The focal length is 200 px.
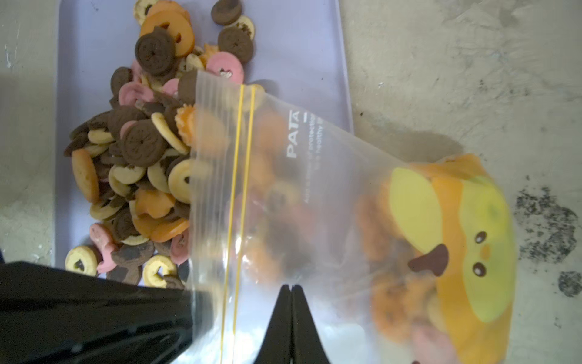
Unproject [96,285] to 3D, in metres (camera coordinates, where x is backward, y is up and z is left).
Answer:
(-0.085, -0.040, 0.080)

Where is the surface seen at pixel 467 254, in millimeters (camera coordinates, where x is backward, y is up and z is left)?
(-119, -39, -104)

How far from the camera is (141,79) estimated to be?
176mm

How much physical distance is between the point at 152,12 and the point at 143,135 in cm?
11.9

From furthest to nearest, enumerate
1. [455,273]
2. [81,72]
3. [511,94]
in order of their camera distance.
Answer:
[81,72]
[511,94]
[455,273]

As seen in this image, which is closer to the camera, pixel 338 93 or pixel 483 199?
pixel 483 199

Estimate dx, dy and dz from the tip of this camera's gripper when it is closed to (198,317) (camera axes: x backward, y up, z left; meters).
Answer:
(-0.002, -0.010, 0.044)

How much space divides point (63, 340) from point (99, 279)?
0.085 feet

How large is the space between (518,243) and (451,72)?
144mm

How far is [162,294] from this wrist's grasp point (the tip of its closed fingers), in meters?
0.059

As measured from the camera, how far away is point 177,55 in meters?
0.176

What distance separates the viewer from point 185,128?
13.3 cm

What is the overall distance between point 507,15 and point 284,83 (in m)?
0.205

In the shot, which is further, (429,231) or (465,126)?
(465,126)

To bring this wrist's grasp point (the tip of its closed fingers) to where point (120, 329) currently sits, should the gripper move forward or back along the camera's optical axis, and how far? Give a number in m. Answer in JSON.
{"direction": "back", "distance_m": 0.020}

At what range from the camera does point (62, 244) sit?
0.607ft

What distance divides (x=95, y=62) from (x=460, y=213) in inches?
13.12

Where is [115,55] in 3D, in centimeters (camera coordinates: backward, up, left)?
(-20.3, 11.7, 17.4)

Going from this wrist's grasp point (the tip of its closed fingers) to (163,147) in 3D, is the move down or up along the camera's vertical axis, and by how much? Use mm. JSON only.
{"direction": "up", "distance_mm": 72}

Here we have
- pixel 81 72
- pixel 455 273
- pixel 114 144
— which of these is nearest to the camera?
pixel 455 273

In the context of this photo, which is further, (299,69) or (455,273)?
(299,69)

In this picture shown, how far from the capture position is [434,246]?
0.119 meters

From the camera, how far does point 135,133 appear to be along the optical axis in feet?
0.452

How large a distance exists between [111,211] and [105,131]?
0.063m

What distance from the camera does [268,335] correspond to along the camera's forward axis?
0.066 metres

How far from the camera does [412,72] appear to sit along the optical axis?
0.599ft

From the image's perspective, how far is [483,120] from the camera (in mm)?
175
